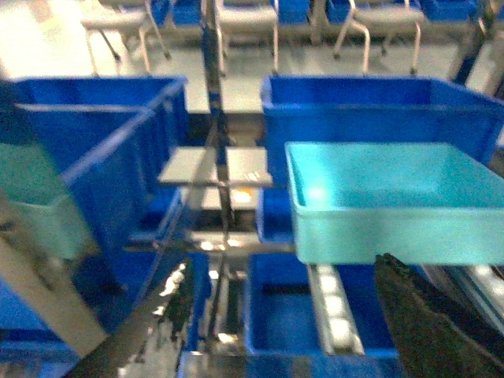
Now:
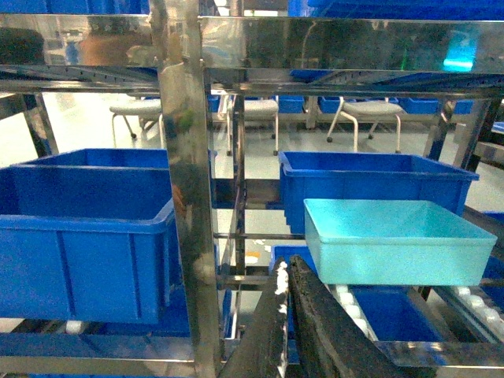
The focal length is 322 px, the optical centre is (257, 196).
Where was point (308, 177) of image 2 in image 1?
[292, 115]
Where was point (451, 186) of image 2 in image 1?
[479, 123]
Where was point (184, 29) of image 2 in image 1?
out of view
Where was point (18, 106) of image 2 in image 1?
out of view
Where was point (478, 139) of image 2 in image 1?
out of view
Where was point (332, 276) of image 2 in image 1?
[313, 255]
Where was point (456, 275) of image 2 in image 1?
[476, 252]
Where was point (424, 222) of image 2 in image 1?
[440, 175]
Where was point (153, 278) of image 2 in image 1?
hidden
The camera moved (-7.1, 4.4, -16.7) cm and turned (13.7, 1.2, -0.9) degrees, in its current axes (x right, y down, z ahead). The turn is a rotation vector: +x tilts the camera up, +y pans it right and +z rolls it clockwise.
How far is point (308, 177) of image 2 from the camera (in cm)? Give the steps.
Same point in image 1: (292, 115)
Lens distortion: small
Without the rotation = (292, 115) rotated by (-13.7, -1.2, 0.9) degrees = (285, 194)
Shift in x = 285 − 308 = -23 px
Pixels from centre = 285 − 257 = 28 px
Depth = (focal length × move right − pixels from centre × move ahead) / shift = (322 × (-7.1) − 28 × (-16.7)) / (-23) = (-2286.2 − (-467.6)) / (-23) = -1818.6 / (-23) = 79.1 cm
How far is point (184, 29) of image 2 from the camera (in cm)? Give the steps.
Same point in image 1: out of view, so can't triangulate
Depth ≈ 24.5 cm
